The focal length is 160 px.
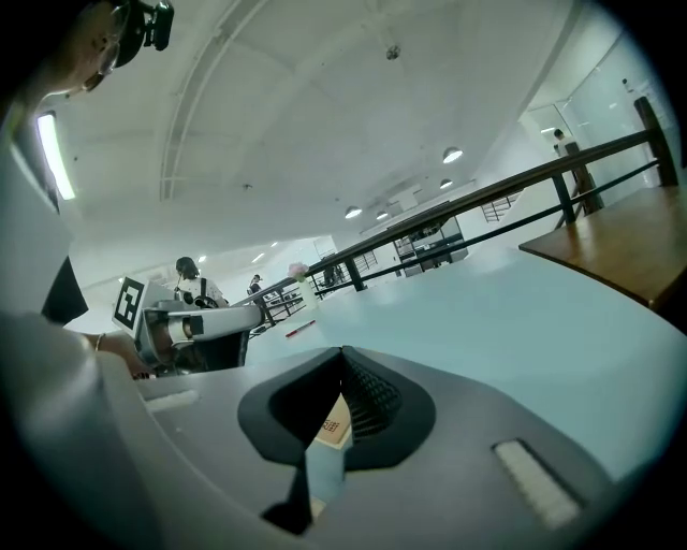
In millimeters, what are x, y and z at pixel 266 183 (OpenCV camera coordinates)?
(-1807, -2022, 3346)

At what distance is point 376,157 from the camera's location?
4083mm

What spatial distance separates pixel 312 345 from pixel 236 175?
376.8 centimetres

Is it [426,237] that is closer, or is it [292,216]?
[292,216]

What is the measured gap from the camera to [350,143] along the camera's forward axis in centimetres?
326.9

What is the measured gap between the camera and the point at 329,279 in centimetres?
616.7

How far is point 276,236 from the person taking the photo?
4.971 meters

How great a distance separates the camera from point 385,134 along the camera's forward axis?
3.295 metres

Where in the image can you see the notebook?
(336, 428)

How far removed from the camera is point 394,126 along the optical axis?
306.5 cm

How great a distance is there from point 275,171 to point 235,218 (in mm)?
1559

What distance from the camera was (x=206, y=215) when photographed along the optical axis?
2.950 m

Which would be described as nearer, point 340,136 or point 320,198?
point 340,136

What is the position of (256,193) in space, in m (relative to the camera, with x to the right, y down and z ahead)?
(-2.112, -1.818, 3.433)

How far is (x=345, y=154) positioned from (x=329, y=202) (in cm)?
201.7

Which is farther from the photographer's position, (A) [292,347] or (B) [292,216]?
(B) [292,216]

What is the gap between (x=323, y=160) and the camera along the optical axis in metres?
3.514

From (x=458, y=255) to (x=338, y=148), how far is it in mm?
7251
